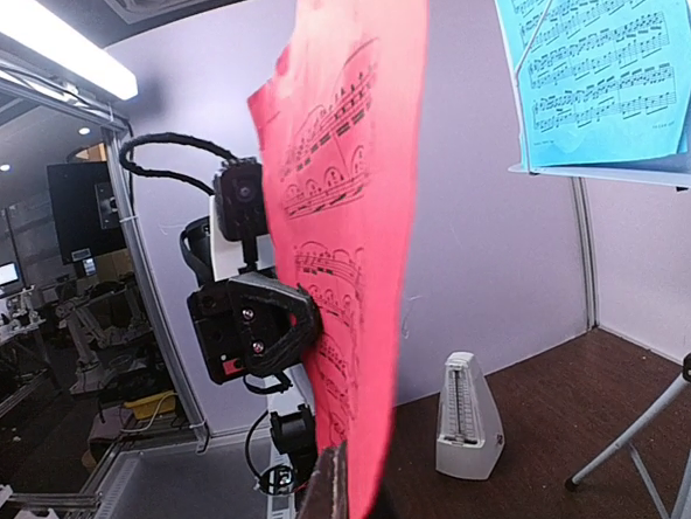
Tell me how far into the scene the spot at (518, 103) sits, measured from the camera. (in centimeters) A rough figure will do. Its depth is about 35 cm.
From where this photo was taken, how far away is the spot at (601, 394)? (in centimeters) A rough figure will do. The camera is 62 cm from the spot at (601, 394).
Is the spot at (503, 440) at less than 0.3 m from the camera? no
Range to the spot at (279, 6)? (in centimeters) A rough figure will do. That's 72 cm.
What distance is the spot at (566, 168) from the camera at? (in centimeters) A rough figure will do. I'd estimate 30 cm.
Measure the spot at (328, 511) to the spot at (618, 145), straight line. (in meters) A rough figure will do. About 0.30 m.
